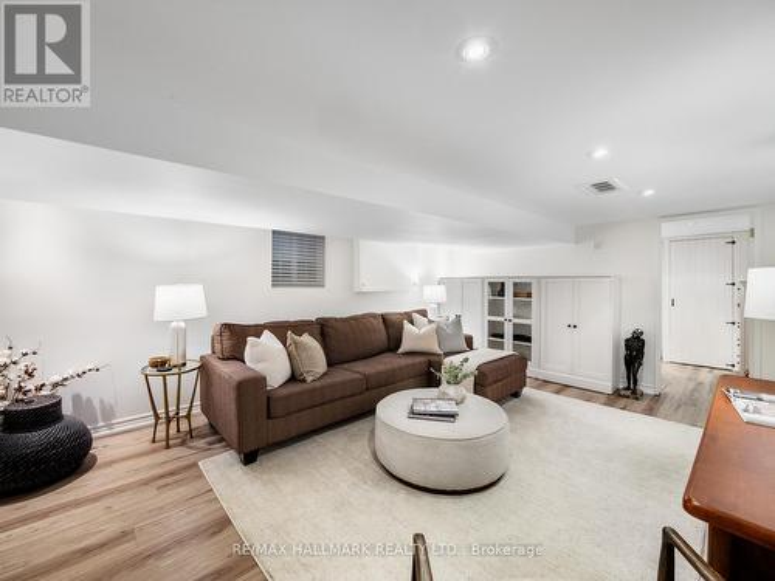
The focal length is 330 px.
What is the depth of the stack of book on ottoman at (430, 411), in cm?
236.1
